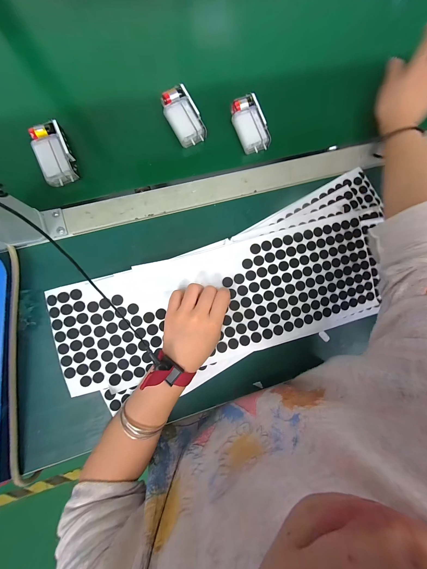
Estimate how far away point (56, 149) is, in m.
0.276
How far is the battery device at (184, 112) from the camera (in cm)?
31.0
